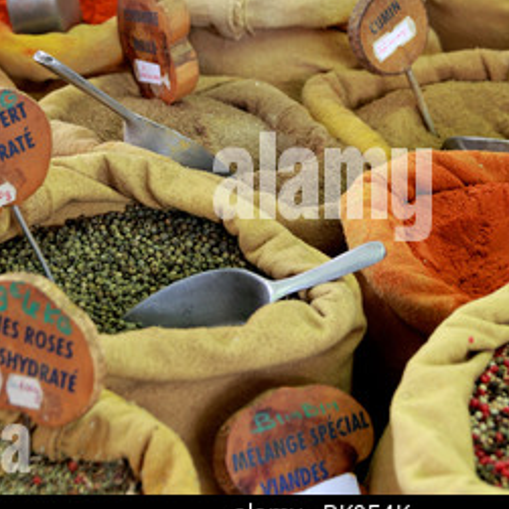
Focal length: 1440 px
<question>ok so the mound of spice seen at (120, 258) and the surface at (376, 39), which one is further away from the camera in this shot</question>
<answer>the surface at (376, 39)</answer>
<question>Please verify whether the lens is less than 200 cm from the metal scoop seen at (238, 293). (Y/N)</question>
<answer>Y</answer>
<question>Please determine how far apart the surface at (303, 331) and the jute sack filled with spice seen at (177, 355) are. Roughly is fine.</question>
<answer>11 cm</answer>
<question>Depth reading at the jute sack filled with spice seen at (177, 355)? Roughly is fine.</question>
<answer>116 cm</answer>
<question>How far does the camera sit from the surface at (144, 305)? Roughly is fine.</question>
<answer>126 cm</answer>
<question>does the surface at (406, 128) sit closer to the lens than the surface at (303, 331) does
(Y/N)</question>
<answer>N</answer>
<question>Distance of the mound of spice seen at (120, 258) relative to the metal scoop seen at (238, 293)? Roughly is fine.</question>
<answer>13 cm</answer>
